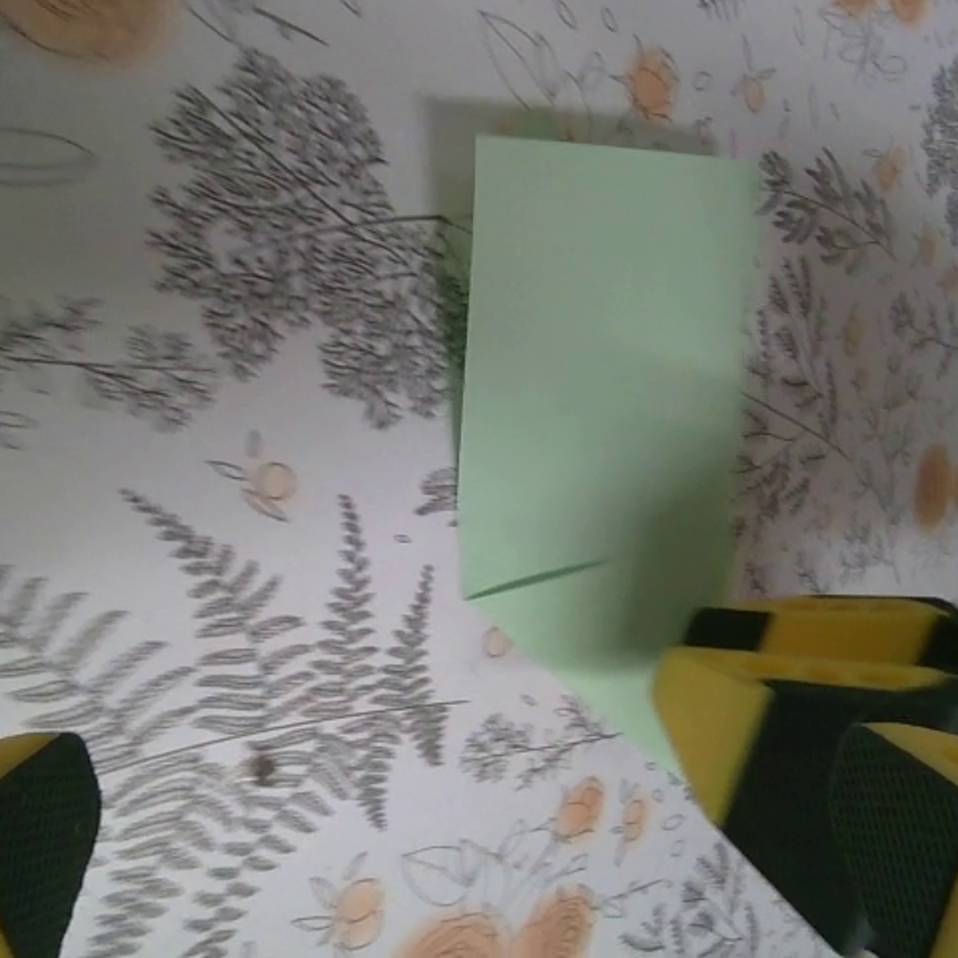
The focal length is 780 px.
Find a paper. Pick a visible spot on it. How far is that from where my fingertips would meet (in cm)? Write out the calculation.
Where the fingertips would meet: pixel (462, 764), depth ≈ 9.4 cm
Paper: pixel (611, 254), depth ≈ 19.5 cm
Forward = object depth - fingertip depth = 19.5 - 9.4 = 10.1 cm
Right of the fingertips ≈ 3.9 cm
Down from the fingertips ≈ -9.1 cm
Distance = √(forward² + right² + down²) = √(10.1² + 3.9² + (-9.1)²) = 14.1 cm
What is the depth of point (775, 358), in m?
0.26
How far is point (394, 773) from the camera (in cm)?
17.8
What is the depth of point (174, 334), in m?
0.14
